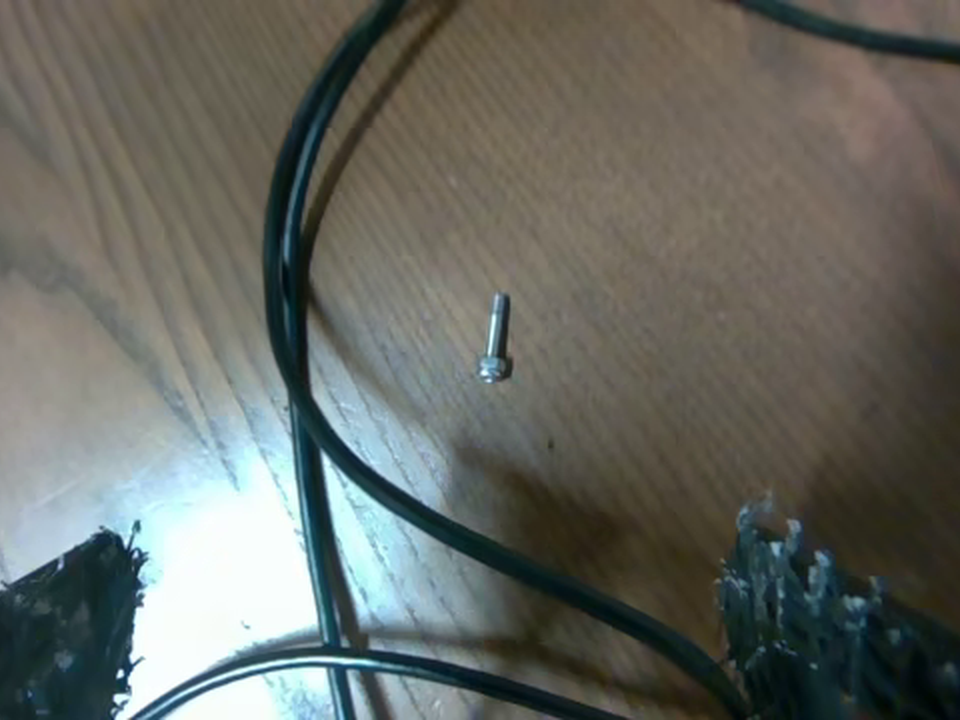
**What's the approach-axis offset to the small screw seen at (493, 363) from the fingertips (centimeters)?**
Roughly 8.0 cm ahead of the tips.

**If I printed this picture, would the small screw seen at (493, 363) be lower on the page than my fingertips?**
No.

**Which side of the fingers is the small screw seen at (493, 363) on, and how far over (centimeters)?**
It's 2.0 cm to the right.

